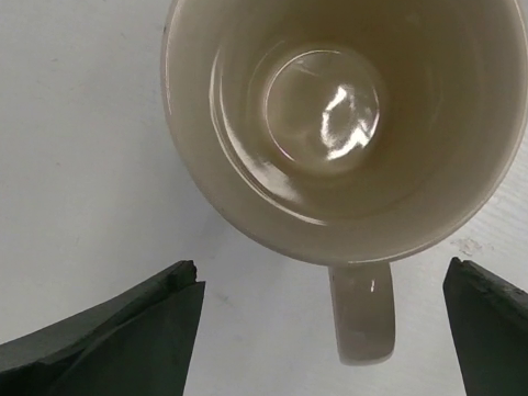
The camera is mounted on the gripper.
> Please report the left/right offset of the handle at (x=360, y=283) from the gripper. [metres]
Just about 0.011m to the right.
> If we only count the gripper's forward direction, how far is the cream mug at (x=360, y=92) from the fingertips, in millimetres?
113mm along the approach axis.
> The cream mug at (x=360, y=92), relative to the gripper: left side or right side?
The cream mug at (x=360, y=92)? right.
